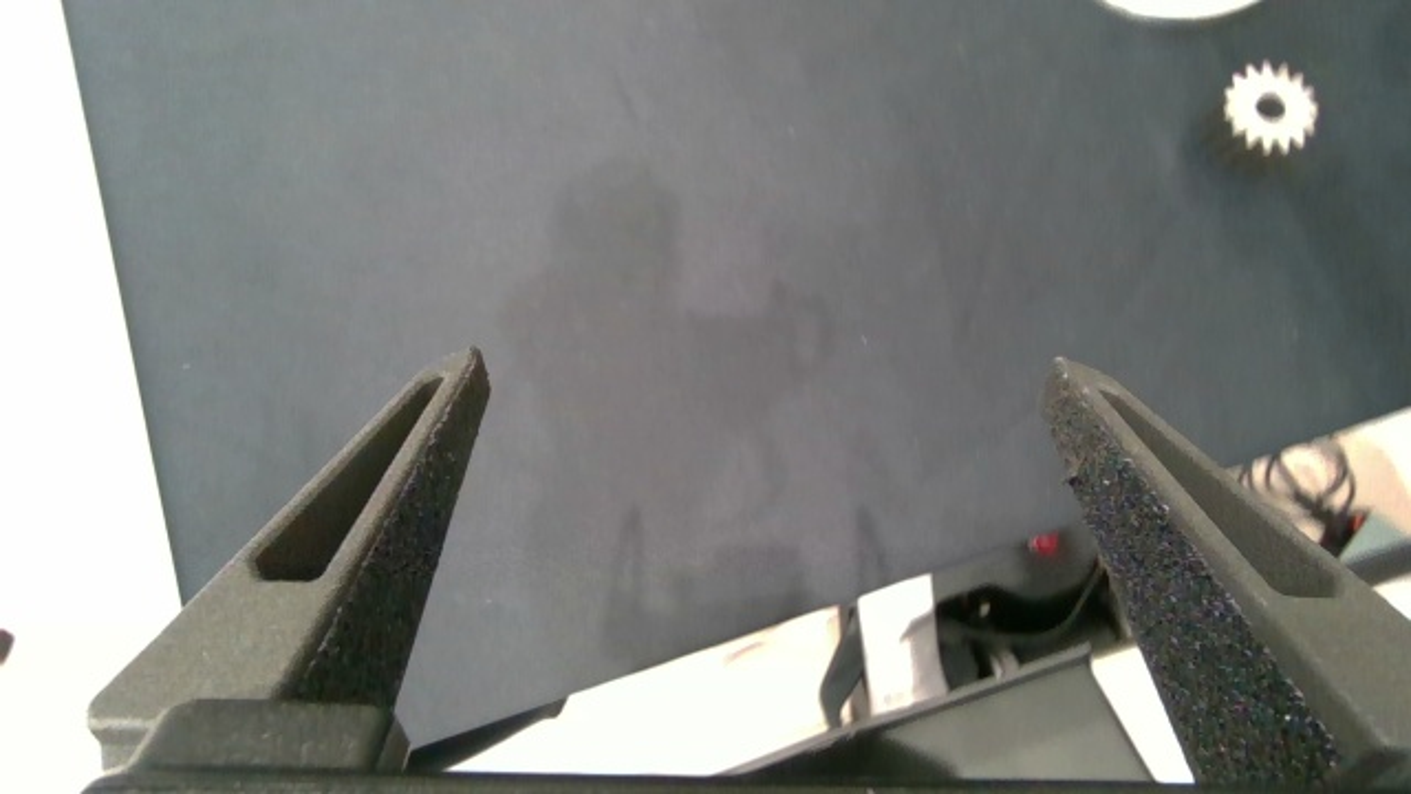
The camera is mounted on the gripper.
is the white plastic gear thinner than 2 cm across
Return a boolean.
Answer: false
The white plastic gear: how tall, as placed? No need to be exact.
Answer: I'd say 3 cm.
